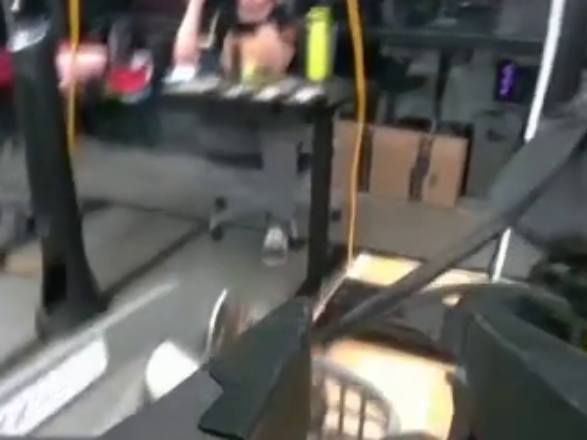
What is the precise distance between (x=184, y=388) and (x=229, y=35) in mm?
2427

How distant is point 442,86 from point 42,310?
242.9 cm

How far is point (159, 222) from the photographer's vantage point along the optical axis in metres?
2.845

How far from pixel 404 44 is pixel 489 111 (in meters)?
0.637

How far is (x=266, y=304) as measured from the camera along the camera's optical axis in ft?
7.148

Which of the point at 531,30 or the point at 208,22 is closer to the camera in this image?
the point at 208,22

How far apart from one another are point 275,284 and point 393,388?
1.826 meters

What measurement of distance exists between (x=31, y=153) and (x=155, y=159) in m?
1.883

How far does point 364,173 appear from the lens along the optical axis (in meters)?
3.216

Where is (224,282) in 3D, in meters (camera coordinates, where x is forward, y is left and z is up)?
(2.322, 0.269, -0.246)

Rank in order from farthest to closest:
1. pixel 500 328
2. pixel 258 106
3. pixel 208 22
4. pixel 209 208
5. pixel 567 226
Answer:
pixel 209 208
pixel 208 22
pixel 258 106
pixel 567 226
pixel 500 328

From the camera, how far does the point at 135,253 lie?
8.394 ft

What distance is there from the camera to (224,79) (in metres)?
2.099

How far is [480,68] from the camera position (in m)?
3.303

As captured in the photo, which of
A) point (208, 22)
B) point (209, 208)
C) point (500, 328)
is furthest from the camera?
point (209, 208)

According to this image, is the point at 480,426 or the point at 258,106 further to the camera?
the point at 258,106

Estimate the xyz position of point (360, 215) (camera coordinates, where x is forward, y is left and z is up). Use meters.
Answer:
(3.007, -0.345, 0.023)

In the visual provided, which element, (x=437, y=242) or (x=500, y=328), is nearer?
(x=500, y=328)

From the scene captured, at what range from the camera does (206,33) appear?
7.906ft

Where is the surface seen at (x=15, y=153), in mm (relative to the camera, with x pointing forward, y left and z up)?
(3648, 1696, 405)

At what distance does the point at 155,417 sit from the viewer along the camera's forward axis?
6.4 cm

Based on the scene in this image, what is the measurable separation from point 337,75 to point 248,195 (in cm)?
88.3

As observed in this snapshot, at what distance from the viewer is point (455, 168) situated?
3.111 m
